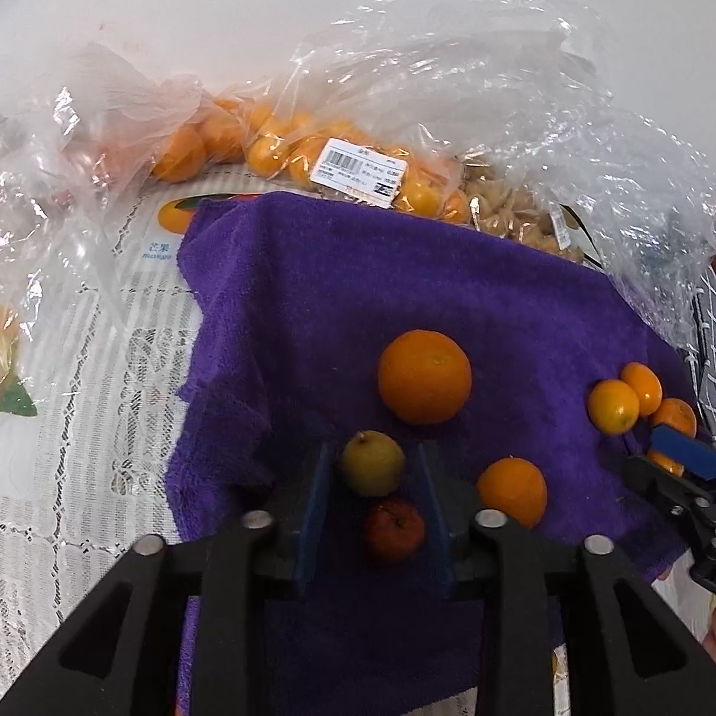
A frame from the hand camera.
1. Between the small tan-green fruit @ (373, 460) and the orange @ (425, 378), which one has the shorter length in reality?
the small tan-green fruit
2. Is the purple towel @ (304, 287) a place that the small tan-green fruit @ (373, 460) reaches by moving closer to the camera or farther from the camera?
farther
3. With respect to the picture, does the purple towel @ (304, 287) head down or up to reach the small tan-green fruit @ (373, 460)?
down
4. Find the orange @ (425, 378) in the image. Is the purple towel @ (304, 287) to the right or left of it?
left
